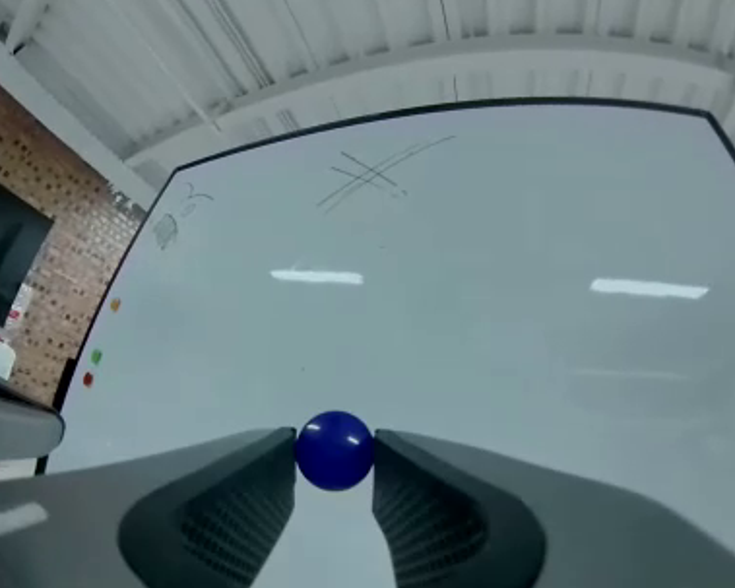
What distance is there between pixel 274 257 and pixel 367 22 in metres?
1.473

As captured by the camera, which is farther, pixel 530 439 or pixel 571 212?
pixel 571 212

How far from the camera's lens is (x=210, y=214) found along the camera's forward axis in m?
0.487

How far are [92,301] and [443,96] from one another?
11.551 feet

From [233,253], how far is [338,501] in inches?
14.15

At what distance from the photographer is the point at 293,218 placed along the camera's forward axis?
0.413 m

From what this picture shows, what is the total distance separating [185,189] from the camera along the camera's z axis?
572mm

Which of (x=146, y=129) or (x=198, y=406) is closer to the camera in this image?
(x=198, y=406)

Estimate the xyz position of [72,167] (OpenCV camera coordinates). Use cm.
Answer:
(-278.9, -118.8, 184.7)

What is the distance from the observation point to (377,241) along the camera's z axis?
35.3cm

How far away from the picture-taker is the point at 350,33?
1.167 metres

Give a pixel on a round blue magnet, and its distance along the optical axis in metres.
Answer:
(332, 451), 0.102 metres

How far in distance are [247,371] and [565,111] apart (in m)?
0.580

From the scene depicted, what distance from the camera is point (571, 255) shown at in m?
0.279

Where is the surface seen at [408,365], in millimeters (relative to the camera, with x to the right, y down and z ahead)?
(39, 69, 278)

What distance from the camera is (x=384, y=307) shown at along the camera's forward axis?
1.022 ft

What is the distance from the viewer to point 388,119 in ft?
1.508

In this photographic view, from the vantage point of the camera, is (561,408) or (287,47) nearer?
(561,408)
